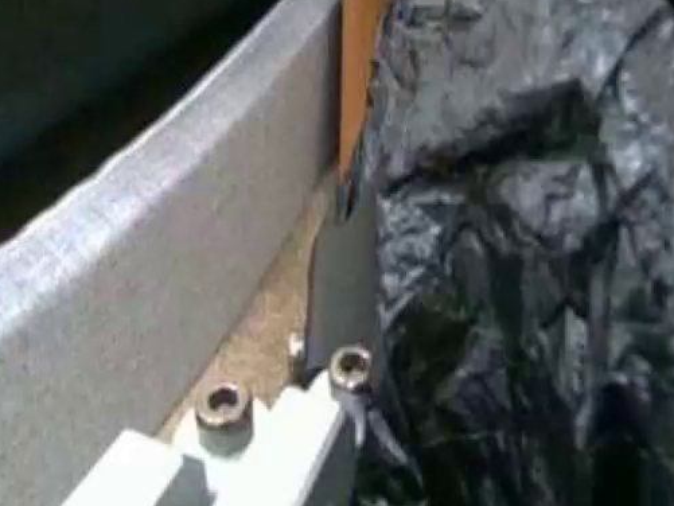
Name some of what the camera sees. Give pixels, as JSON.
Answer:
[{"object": "crinkly black bag", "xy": [545, 178]}]

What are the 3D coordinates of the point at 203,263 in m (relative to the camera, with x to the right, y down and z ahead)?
(-0.111, 0.006, 0.549)

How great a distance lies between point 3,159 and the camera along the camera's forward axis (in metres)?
0.422

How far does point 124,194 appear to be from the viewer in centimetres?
46.3

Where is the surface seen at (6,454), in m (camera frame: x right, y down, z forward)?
(-0.207, 0.094, 0.418)

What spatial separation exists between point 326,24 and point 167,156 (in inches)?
9.29

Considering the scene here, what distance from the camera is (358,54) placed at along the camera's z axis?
2.166 ft

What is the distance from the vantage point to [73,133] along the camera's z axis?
459 millimetres

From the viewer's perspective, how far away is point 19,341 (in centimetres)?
40.2

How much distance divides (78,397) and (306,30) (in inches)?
12.98

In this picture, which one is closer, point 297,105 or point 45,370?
point 45,370

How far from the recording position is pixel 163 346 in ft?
1.725

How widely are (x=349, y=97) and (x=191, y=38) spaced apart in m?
0.198

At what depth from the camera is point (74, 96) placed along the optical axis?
45.4cm

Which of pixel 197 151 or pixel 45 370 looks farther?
pixel 197 151

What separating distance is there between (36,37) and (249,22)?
215mm

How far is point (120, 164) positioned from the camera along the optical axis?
1.545 ft

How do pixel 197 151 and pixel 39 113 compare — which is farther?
pixel 197 151
